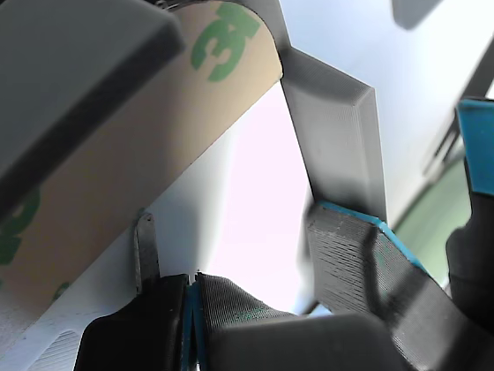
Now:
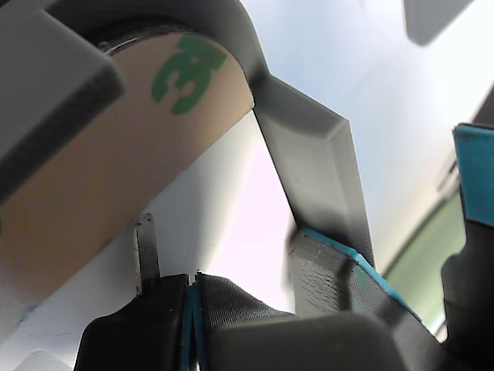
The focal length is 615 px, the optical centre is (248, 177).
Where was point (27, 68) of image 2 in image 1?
[79, 28]
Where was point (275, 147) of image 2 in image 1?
[299, 118]
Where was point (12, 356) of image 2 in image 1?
[42, 339]
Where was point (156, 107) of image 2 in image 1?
[194, 74]
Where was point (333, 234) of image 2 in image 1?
[353, 205]
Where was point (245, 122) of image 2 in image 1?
[272, 92]
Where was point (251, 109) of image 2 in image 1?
[279, 78]
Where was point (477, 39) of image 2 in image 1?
[460, 23]
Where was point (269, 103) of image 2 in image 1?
[296, 73]
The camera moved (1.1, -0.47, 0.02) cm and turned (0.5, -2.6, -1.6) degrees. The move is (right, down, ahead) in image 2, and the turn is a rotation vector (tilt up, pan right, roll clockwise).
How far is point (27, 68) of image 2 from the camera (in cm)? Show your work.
In image 1: (79, 28)
Lens distortion: too large to triangulate
Depth ≈ 7.2 cm
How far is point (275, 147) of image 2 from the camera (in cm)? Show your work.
In image 1: (299, 118)
Lens distortion: small
With the camera's turn undone = (299, 118) rotated by (-0.5, 2.6, 1.6) degrees = (329, 125)
Parallax in x = 329 - 275 = 54 px
Pixels from centre = 329 - 248 = 81 px
Depth = (focal length · move right - pixels from centre · move ahead) / parallax = (615 · 1.1 - 81 · 0.02) / 54 = (676.5 - 1.62) / 54 = 674.88 / 54 = 12.5 cm
